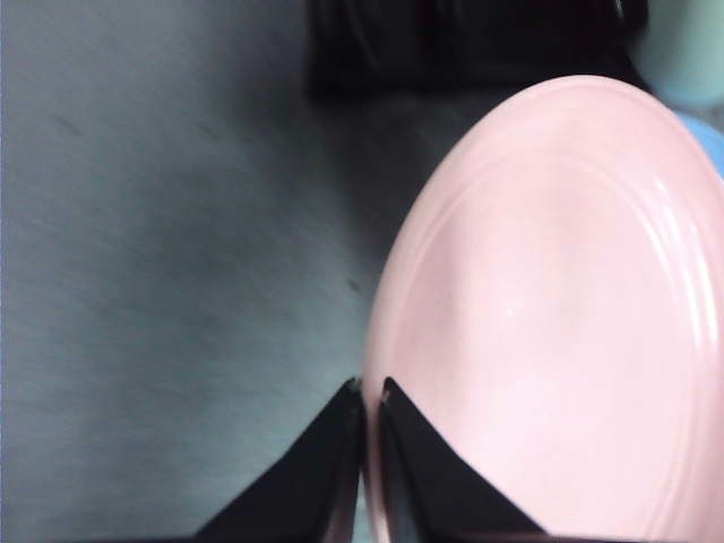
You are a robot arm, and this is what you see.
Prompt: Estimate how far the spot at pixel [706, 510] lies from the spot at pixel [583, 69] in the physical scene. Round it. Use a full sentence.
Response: A string stretched from the spot at pixel [583, 69] to the spot at pixel [706, 510] would measure 10 in.

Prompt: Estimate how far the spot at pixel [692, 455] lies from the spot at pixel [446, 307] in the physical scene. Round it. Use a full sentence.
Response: A string stretched from the spot at pixel [446, 307] to the spot at pixel [692, 455] would measure 6 in.

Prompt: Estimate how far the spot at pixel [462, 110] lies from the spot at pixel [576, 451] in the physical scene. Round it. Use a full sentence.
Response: A string stretched from the spot at pixel [576, 451] to the spot at pixel [462, 110] would measure 9 in.

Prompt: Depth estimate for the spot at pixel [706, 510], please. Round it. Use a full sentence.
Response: Seen from the camera, the spot at pixel [706, 510] lies at a depth of 8 in.

